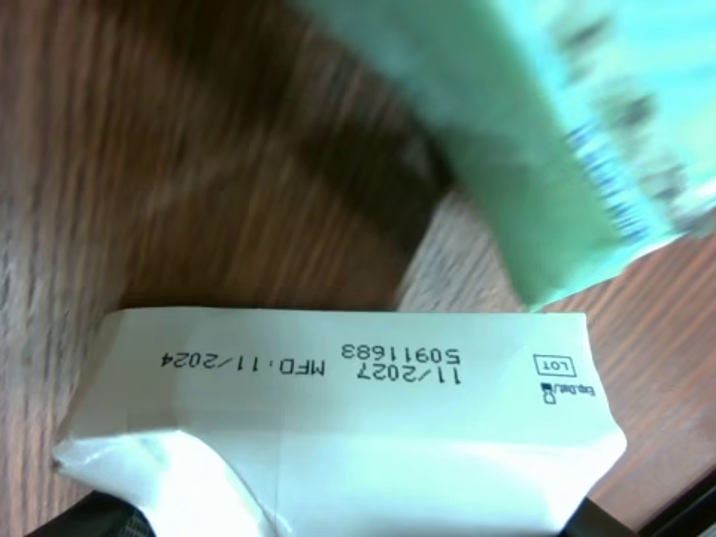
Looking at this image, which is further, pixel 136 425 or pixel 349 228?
pixel 349 228

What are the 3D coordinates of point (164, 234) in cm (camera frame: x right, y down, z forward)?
(-3.1, -0.5, 7.6)

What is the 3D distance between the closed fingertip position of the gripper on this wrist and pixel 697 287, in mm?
116

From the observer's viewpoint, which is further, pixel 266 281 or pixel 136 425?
pixel 266 281

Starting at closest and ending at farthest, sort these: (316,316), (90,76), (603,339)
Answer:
(90,76) → (316,316) → (603,339)

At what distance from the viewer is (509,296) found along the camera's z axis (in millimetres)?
116

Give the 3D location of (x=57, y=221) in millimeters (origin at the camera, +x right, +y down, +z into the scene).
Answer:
(-44, -7, 69)

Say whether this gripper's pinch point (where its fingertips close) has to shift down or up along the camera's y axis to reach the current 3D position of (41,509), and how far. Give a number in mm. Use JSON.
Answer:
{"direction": "down", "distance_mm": 21}

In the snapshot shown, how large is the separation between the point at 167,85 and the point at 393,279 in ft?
0.18

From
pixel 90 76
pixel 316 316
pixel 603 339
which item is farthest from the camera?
pixel 603 339

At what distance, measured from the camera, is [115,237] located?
74mm

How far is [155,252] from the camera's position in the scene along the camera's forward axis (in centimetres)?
7.8

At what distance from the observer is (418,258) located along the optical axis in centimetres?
9.8

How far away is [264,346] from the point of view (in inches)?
3.02

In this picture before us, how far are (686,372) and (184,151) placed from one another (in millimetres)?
189

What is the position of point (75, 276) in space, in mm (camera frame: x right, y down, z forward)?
(-45, 1, 75)

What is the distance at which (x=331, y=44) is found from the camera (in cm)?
6.7

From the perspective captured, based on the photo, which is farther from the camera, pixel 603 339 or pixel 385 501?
pixel 603 339

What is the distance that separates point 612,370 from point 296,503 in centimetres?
12.7

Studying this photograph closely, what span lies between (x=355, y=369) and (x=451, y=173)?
0.04m

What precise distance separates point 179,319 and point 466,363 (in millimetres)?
48

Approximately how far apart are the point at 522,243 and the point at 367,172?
0.03 meters

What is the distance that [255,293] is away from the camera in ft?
0.29

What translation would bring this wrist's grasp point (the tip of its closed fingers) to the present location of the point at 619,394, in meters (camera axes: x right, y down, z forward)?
(0.095, 0.009, 0.076)

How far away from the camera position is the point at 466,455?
0.215 ft

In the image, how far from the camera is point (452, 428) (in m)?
0.07

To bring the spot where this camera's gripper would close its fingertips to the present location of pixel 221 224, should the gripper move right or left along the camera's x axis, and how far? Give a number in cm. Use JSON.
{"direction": "left", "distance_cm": 1.9}
